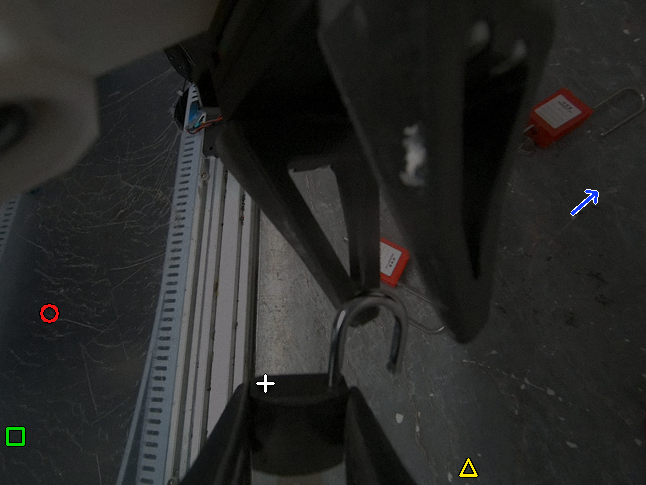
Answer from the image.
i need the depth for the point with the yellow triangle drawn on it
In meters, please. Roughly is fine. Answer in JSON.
{"value_m": 0.25}

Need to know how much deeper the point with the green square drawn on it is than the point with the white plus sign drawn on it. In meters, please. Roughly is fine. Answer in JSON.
{"value_m": 0.23}

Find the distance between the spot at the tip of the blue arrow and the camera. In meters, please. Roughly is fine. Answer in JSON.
{"value_m": 0.30}

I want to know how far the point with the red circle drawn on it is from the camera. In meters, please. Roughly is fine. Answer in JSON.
{"value_m": 0.37}

